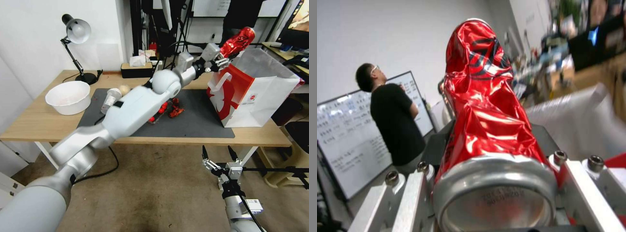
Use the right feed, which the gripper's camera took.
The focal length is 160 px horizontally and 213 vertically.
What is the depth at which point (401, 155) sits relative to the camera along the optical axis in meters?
1.470

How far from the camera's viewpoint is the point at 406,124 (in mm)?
1476

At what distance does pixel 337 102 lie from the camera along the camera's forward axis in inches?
75.36

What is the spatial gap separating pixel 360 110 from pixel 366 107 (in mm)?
79

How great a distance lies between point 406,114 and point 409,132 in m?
0.129

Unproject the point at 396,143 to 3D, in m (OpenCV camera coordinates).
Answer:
(-0.685, 0.171, 1.452)

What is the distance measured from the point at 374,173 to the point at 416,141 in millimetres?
987

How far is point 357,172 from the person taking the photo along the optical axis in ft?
6.334

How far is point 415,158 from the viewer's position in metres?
1.509

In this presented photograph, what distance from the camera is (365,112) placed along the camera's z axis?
82.73 inches

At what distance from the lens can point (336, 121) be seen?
73.83 inches

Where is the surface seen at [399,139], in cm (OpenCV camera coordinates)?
(-65.9, 14.1, 144.7)

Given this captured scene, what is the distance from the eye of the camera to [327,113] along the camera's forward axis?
5.996 ft

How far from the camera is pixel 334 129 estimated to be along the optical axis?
1844 millimetres

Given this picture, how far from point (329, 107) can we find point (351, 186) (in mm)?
750

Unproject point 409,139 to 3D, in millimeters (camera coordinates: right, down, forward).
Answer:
(-575, 152, 1482)

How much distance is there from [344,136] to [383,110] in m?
0.931
